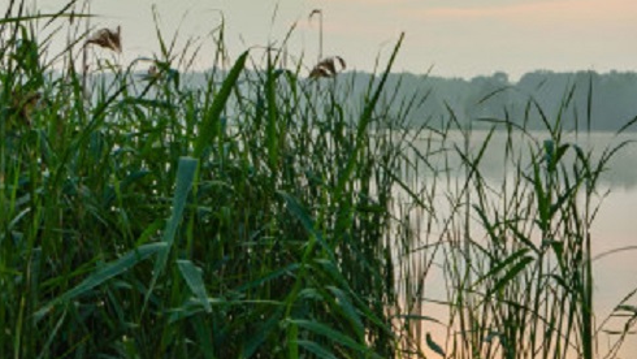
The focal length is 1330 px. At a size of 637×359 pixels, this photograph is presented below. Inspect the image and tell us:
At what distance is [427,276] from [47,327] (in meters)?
1.90

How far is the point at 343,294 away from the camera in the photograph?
151 inches

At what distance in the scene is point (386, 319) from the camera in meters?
4.68

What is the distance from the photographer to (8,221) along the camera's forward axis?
2.98 meters

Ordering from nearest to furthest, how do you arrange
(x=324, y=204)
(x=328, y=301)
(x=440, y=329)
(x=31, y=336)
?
(x=31, y=336), (x=328, y=301), (x=324, y=204), (x=440, y=329)

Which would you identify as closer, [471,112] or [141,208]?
[141,208]

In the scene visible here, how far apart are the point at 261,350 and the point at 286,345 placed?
0.33 metres

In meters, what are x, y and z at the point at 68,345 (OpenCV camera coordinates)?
(-0.66, 0.44, 3.67)

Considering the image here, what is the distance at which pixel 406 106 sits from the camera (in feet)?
16.2

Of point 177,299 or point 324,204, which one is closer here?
point 177,299

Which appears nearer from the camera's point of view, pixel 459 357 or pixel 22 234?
pixel 22 234

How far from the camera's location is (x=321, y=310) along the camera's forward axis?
4204 millimetres

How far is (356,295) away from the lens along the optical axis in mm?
4045

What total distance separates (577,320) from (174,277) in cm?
172

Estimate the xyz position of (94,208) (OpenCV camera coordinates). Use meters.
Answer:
(-0.58, 0.08, 3.56)

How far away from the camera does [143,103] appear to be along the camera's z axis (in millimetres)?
3933

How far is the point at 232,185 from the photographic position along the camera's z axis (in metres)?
3.88

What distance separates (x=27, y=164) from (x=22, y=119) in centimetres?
17

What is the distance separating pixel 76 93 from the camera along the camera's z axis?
387cm

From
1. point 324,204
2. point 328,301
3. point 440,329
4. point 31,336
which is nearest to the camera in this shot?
point 31,336

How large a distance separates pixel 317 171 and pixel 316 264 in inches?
31.8

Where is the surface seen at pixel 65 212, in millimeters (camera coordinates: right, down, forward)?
(-667, 89, 3674)

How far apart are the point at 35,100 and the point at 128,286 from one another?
1.67 feet
